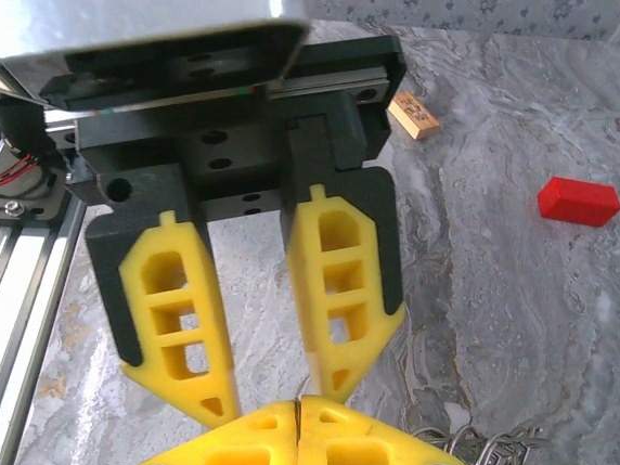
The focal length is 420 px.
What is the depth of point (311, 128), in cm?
10.9
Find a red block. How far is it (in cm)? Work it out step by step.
Pixel: (575, 201)
Endpoints: (575, 223), (582, 181)
Span in the image = √((582 - 575)² + (223 - 181)²) = 43 px
Real span ≈ 4.0 cm
Depth = focal length · real span / span in the image = 420 · 4.0 / 43 = 39.1 cm
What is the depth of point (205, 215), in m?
0.149
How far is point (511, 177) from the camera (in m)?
0.440
